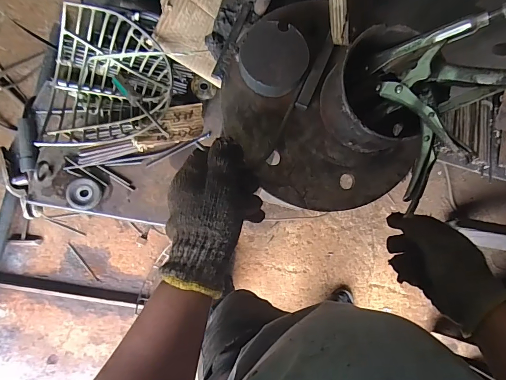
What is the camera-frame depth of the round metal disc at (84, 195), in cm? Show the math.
Edges: (65, 193), (103, 193)
Physical size across the view ≈ 7.1 cm
Size in pixels = 103 - 65 = 38 px
Focal length ≈ 350 px
Depth = focal length * physical size / size in pixels = 350 * 7.1 / 38 = 65.4 cm
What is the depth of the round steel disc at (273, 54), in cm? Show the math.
Edges: (273, 20), (273, 97)
Physical size across the view ≈ 8.3 cm
Size in pixels = 97 - 20 = 77 px
Depth = focal length * physical size / size in pixels = 350 * 8.3 / 77 = 37.7 cm
